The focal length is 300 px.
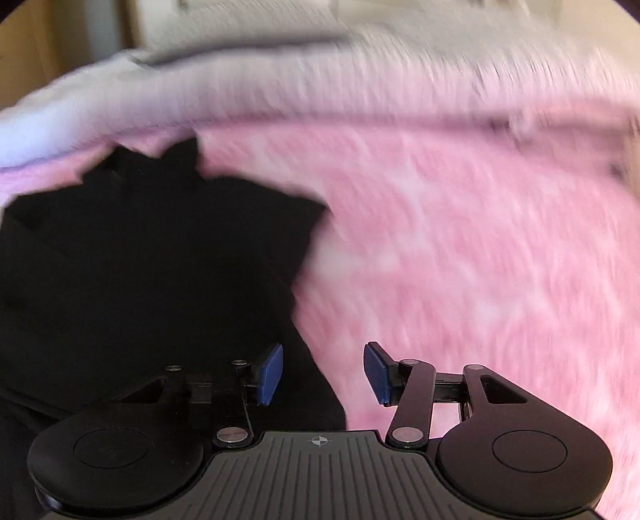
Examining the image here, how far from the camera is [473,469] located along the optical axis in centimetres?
4.4

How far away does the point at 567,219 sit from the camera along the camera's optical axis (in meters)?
0.23

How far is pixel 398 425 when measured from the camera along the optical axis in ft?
0.20

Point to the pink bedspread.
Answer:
(480, 260)

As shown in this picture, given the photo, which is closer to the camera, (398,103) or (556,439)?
(556,439)

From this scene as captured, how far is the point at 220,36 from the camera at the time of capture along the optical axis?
28.5 cm

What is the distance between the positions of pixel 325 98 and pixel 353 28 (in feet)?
0.37

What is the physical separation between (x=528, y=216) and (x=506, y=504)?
271 millimetres

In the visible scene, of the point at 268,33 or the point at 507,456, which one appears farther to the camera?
the point at 268,33

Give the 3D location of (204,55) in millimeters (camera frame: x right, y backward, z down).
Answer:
(-164, -296, -305)

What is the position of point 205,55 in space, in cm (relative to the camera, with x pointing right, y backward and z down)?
(-16.2, -29.6, -30.4)

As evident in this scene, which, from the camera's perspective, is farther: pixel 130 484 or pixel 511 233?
pixel 511 233

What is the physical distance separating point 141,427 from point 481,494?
0.07 m

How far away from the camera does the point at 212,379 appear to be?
0.08 m

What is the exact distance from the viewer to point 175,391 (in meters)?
0.07

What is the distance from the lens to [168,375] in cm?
8.2

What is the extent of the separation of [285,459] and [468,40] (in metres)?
0.50

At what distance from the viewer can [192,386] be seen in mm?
77
